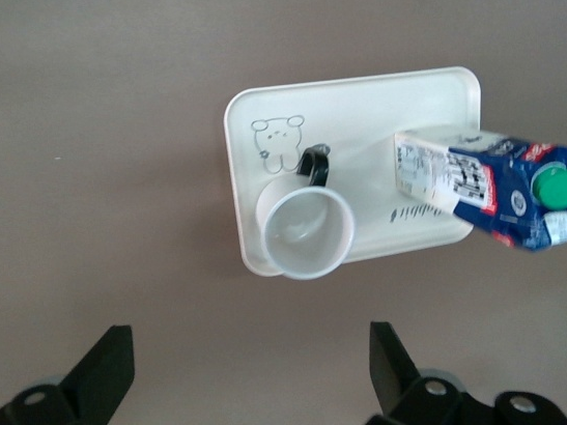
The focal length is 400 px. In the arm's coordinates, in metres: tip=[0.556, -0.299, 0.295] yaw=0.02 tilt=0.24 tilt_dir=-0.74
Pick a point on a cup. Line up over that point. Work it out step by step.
Cup: pixel (307, 223)
Going straight down, the gripper lands at: (221, 170)
Offset right in the image ≈ 0.099 m
Offset up in the image ≈ -0.070 m
Image right, in the arm's axes = (cos(yaw), sin(yaw)) = (cos(0.02), sin(0.02)) = (1.000, 0.020)
Image up, in the arm's axes = (-sin(yaw), cos(yaw)) = (-0.020, 1.000)
Move = offset right × image right + offset up × image up = 0.099 × (1.000, 0.020) + (-0.070) × (-0.020, 1.000) = (0.100, -0.068) m
Target = tip + move = (0.556, -0.299) + (0.100, -0.068) = (0.656, -0.367) m
Distance to move = √(0.100² + (-0.068)²) = 0.121 m
Lined up to begin with (within 0.02 m)? 0.121 ≥ 0.02, so no
